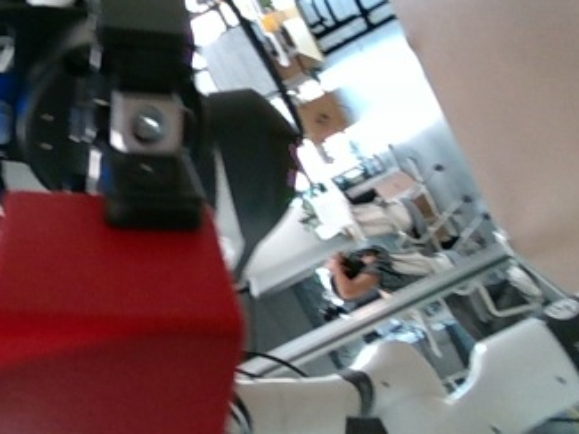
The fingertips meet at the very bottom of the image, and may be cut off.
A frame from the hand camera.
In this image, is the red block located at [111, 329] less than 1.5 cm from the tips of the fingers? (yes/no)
No
